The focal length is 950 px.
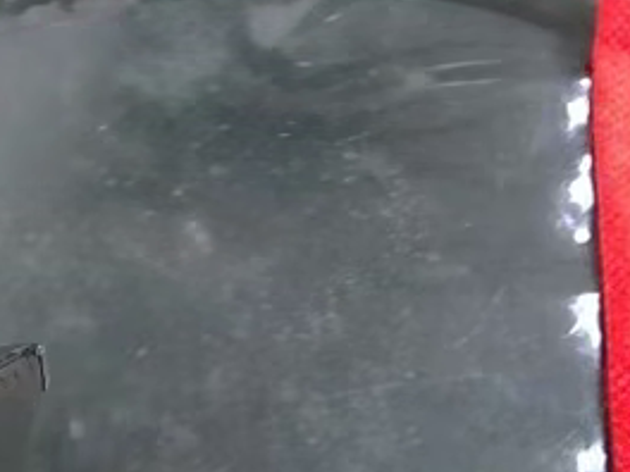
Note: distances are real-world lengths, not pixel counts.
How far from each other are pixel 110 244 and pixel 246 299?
0.073 ft

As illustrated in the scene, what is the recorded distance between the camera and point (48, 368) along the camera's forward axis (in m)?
0.119

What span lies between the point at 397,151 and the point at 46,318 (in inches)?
2.13

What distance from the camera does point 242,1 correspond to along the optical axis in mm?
154

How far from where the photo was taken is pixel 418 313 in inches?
4.71

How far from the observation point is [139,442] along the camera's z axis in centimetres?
11.3

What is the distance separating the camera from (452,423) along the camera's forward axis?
11.1cm

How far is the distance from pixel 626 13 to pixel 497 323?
0.049m

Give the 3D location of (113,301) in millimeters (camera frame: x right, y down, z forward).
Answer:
(-27, 9, 125)

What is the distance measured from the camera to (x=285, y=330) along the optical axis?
0.393ft

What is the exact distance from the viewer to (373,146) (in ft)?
0.450

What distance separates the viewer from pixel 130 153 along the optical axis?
5.56 inches

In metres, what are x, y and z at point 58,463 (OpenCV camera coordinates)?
(-0.031, 0.028, 0.111)

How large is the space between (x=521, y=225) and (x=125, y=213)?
5.5 centimetres

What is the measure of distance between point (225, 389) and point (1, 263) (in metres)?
0.039

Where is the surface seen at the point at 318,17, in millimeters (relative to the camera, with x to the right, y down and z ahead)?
(0, -34, 151)

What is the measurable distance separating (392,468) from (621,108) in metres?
0.059

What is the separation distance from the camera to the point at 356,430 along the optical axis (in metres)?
0.111
